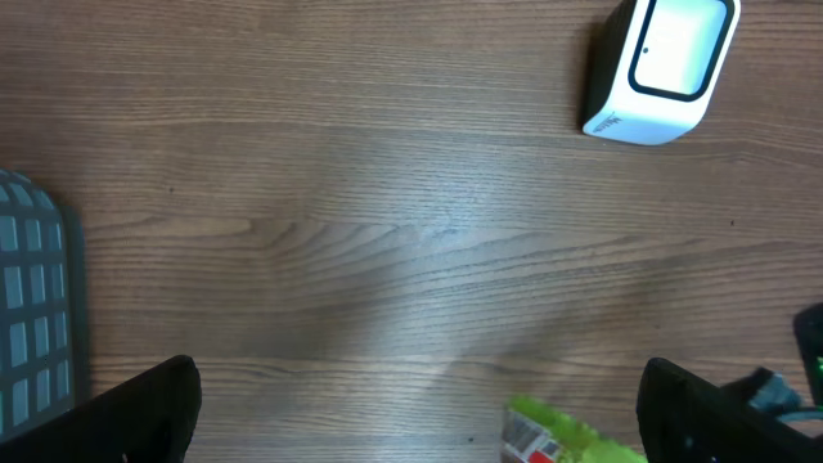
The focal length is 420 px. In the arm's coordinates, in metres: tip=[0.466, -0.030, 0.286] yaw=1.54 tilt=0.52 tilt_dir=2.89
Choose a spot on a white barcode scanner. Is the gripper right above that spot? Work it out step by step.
White barcode scanner: pixel (664, 43)
Going straight down, the gripper lands at: (371, 284)
Gap right in the picture: about 0.232 m
Gap up in the picture: about 0.205 m
Picture right, in the arm's axes = (cos(yaw), sin(yaw)) = (cos(1.54), sin(1.54)) = (0.031, 1.000)
Picture up, in the arm's axes = (-sin(yaw), cos(yaw)) = (-1.000, 0.031)
Move = gap right * picture right + gap up * picture up = 0.232 * (0.031, 1.000) + 0.205 * (-1.000, 0.031) = (-0.198, 0.238) m
Goal = tip + move = (0.466, -0.030) + (-0.198, 0.238) = (0.268, 0.208) m
Distance to move = sqrt((-0.198)^2 + 0.238^2) = 0.310 m
Lined up (within 0.02 m)? 0.310 >= 0.02, so no
